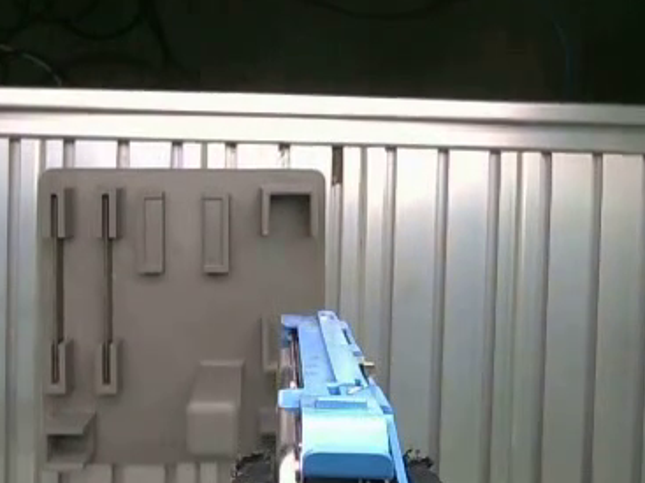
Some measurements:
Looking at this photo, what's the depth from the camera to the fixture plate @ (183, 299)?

50.3 cm

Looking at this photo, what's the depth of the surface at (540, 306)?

53.9 cm

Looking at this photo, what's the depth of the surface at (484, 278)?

53.4 cm

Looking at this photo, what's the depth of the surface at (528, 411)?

54.3 cm

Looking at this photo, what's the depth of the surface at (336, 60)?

132.7 cm

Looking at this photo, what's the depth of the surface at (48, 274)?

49.0 cm

